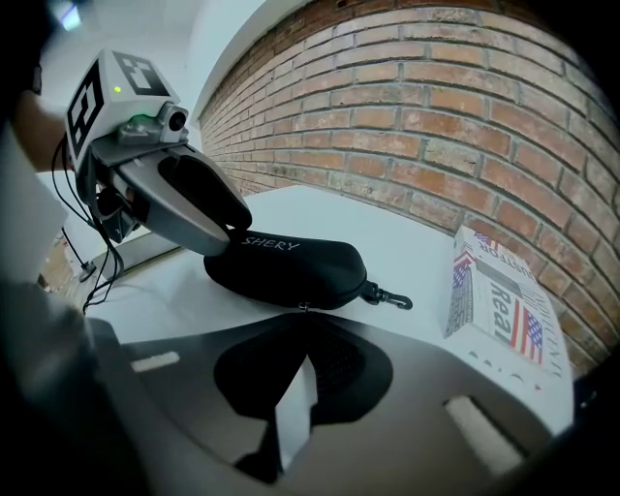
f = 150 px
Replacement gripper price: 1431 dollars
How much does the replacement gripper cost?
The replacement gripper costs 1431 dollars.
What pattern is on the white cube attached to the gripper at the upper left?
Black and white square markers
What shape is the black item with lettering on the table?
It is a long, rounded oval.
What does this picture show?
A fisheye view shows grippers around a black zippered case on a white table, with a printed box to the right and a brick wall behind.
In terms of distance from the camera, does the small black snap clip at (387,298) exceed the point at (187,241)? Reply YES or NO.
YES.
